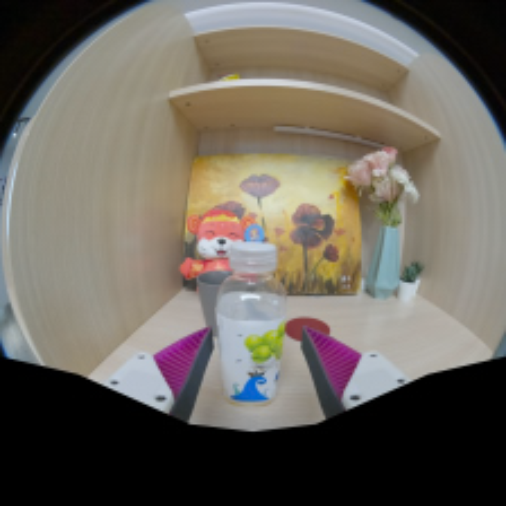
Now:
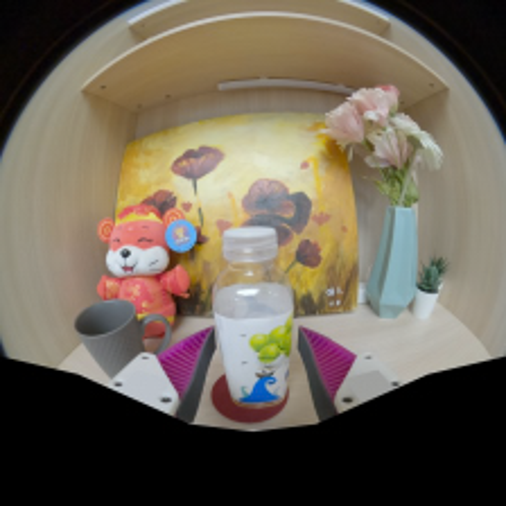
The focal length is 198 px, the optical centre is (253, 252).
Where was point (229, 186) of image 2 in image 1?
[283, 205]
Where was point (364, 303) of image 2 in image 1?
[364, 290]
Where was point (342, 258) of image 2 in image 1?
[351, 258]
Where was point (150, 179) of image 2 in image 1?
[221, 191]
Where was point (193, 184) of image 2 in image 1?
[258, 200]
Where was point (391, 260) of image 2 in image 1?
[382, 259]
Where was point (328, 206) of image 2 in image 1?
[344, 224]
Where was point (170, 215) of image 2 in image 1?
[246, 220]
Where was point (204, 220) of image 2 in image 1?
[266, 226]
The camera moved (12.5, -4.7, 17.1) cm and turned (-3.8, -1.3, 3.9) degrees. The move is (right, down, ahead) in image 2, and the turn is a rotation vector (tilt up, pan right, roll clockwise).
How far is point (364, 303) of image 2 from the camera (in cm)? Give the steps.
In image 1: (364, 290)
Lens distortion: too large to triangulate
Depth: about 36.1 cm
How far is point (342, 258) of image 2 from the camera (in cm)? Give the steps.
In image 1: (351, 258)
Lens distortion: too large to triangulate
Depth: about 32.5 cm
